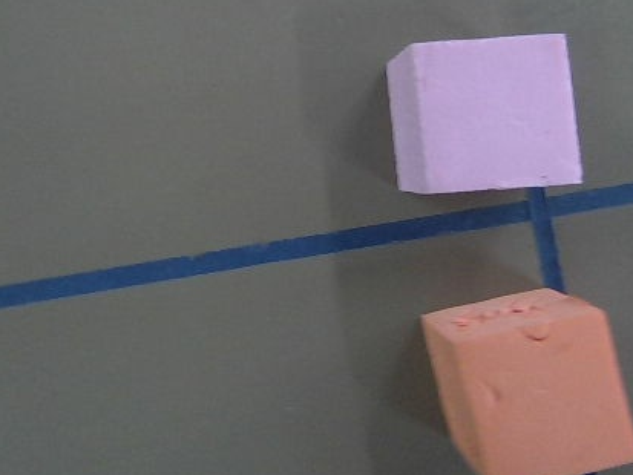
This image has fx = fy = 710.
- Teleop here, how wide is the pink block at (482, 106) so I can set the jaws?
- 7.6 cm
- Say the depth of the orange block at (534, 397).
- 27.4 cm
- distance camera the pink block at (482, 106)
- 28.4 cm
